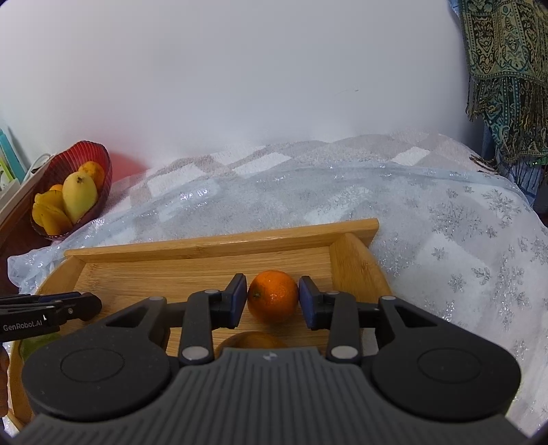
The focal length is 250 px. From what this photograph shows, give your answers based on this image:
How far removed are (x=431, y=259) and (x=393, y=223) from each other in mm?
57

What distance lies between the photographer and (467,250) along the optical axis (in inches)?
7.34

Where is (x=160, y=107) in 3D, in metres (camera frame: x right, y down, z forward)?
(-0.218, -0.218, 0.438)

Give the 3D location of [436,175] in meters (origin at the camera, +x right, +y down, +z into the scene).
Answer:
(0.213, -0.055, 0.278)

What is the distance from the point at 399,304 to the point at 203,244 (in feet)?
0.600

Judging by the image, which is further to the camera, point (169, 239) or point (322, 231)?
point (169, 239)

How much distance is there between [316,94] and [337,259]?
340 millimetres

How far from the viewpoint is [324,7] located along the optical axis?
12.10 inches

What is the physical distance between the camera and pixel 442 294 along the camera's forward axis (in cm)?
16.2

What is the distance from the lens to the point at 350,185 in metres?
0.295

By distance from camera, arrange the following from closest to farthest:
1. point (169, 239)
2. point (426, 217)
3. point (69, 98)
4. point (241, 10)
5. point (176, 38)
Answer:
point (426, 217)
point (169, 239)
point (241, 10)
point (176, 38)
point (69, 98)

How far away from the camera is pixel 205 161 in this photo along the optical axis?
471 mm

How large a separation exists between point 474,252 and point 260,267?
7.97 inches

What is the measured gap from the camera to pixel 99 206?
0.382 metres

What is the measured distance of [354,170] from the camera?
319 millimetres

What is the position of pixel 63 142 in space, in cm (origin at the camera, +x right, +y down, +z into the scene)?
(-53.1, -19.2, 47.3)

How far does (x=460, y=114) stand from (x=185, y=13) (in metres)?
0.568

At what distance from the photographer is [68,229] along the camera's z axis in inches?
13.81

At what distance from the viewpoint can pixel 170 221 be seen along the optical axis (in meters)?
0.316

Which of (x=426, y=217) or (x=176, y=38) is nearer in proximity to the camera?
(x=426, y=217)

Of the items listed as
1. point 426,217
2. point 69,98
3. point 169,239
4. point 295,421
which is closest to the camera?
point 295,421

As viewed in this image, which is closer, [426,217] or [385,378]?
[385,378]

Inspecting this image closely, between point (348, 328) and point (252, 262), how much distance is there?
155 millimetres
